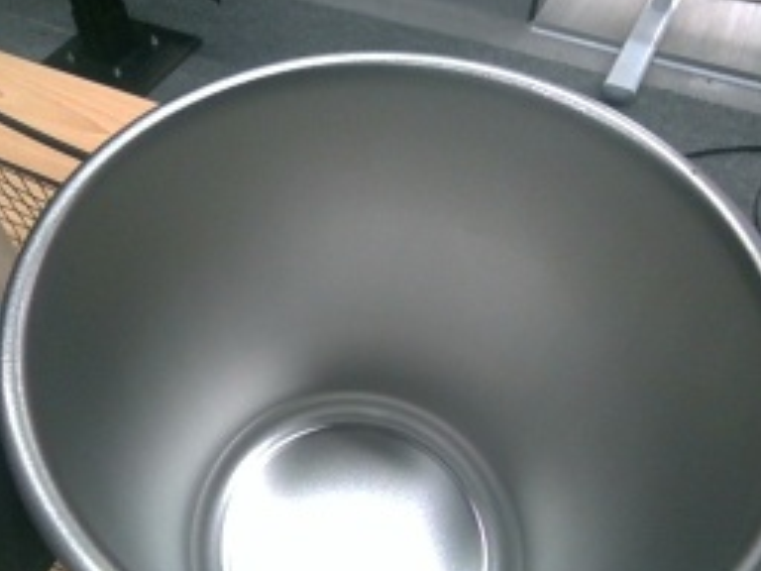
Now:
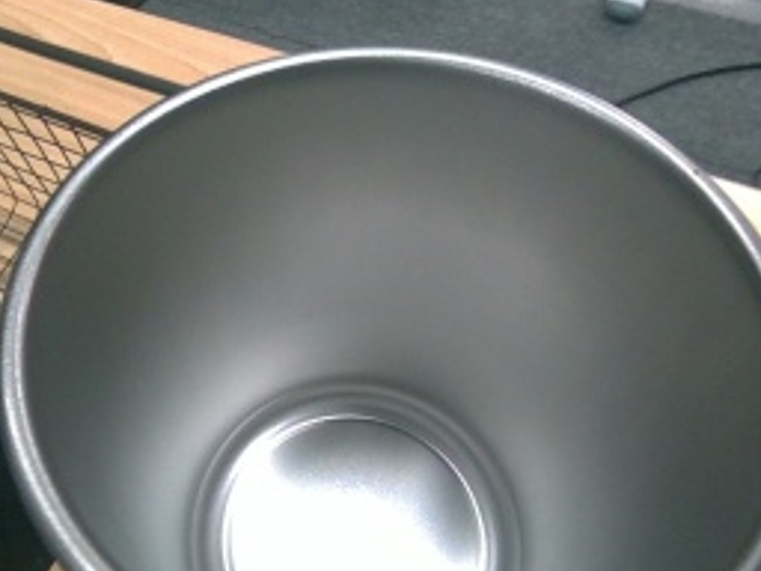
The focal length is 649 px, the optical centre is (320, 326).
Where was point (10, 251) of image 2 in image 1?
hidden
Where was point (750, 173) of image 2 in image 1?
hidden
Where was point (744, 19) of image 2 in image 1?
[731, 105]
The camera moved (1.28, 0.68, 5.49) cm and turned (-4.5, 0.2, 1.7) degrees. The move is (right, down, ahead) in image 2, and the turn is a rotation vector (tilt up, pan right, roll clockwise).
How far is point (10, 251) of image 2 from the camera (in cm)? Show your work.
Match in image 1: hidden, so can't triangulate
Estimated depth ≈ 27.7 cm
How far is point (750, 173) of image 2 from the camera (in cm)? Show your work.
Match in image 1: hidden, so can't triangulate
Estimated depth ≈ 111.4 cm
